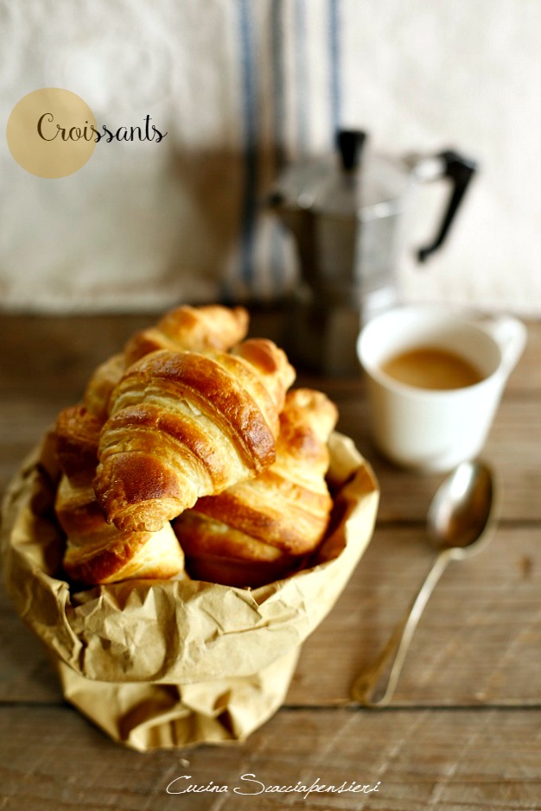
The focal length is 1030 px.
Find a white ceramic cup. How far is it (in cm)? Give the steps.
Pixel: (436, 410)
Edge pixels: (400, 464), (467, 313)
Size in pixels = √((467 - 400)² + (464 - 313)²) = 165 px
Physical size ≈ 8.0 cm
Depth = focal length · physical size / size in pixels = 1030 · 8.0 / 165 = 49.9 cm
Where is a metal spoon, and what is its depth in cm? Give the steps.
Pixel: (453, 542)
Edge pixels: (368, 705), (486, 465)
Size in pixels = √((486 - 368)² + (705 - 465)²) = 267 px
Physical size ≈ 12.4 cm
Depth = focal length · physical size / size in pixels = 1030 · 12.4 / 267 = 47.8 cm
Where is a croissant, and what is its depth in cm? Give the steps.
Pixel: (187, 430)
Edge pixels: (99, 503), (283, 352)
Size in pixels = √((283 - 99)² + (503 - 352)²) = 238 px
Physical size ≈ 8.7 cm
Depth = focal length · physical size / size in pixels = 1030 · 8.7 / 238 = 37.7 cm
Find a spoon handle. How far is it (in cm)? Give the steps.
Pixel: (397, 644)
Edge pixels: (365, 705), (448, 549)
Size in pixels = √((448 - 365)² + (705 - 549)²) = 177 px
Physical size ≈ 7.4 cm
Depth = focal length · physical size / size in pixels = 1030 · 7.4 / 177 = 43.1 cm
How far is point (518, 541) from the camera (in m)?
0.481
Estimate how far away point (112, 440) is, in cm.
37.7
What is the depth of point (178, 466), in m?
0.370
